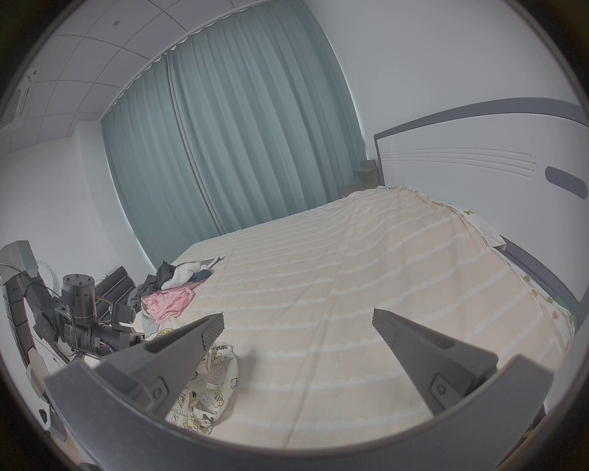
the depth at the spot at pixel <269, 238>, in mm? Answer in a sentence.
Along the camera's viewing axis, the spot at pixel <269, 238> is 1011 millimetres out.
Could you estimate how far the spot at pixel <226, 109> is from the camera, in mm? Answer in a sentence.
The camera is separated from the spot at pixel <226, 109> by 1224 millimetres.
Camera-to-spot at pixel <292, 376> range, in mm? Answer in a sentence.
The depth of the spot at pixel <292, 376> is 258 millimetres.
